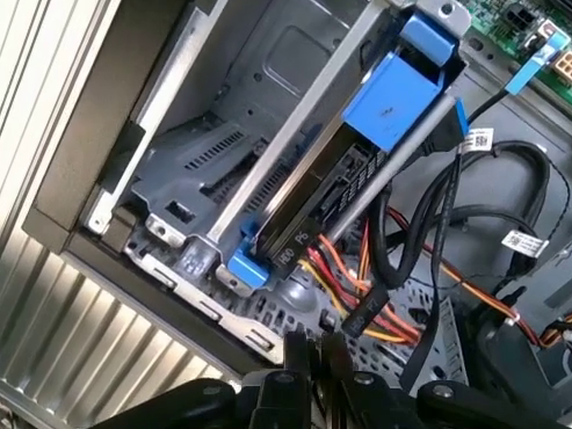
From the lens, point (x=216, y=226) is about nineteen centimetres away.
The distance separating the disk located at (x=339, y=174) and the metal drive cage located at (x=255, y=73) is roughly seventeen centimetres.
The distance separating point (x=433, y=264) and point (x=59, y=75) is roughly thirty centimetres.
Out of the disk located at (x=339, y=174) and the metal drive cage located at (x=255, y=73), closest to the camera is the disk.
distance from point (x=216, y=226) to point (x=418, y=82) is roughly nine centimetres
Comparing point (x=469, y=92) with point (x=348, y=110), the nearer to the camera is point (x=348, y=110).
